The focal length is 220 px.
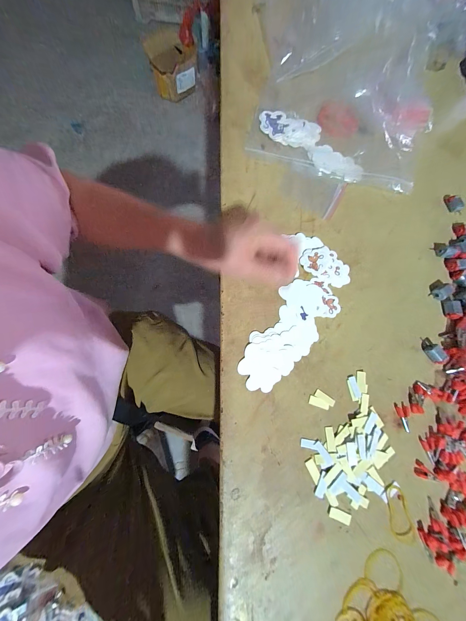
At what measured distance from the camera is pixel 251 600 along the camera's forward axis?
0.778ft

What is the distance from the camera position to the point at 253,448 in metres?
0.281

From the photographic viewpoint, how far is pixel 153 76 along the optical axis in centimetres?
130.5

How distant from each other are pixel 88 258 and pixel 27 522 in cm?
103.8

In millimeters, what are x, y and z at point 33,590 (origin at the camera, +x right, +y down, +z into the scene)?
(-420, 591, 464)

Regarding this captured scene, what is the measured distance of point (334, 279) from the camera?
34.3cm

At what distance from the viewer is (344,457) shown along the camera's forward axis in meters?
0.281

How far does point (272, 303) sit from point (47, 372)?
28.1 centimetres

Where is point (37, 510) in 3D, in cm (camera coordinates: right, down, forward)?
(-21.5, 21.9, 24.2)

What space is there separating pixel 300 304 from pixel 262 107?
383 mm

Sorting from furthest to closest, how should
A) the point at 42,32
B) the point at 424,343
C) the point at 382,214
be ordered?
the point at 42,32 > the point at 382,214 > the point at 424,343

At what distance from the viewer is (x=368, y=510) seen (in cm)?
27.1

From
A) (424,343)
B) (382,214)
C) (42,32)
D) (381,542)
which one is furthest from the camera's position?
(42,32)

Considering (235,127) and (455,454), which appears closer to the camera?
(455,454)

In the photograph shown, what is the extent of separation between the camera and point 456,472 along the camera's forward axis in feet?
0.922

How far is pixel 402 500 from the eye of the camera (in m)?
0.276

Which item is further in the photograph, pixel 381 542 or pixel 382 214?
pixel 382 214

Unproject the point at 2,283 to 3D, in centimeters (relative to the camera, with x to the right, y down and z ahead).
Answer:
(-19.9, -2.3, 19.0)

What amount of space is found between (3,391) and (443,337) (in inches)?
21.58

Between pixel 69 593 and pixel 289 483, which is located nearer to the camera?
pixel 289 483

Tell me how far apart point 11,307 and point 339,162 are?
51.3 centimetres

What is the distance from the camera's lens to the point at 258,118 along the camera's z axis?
401 mm

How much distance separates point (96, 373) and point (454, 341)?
1.696 feet
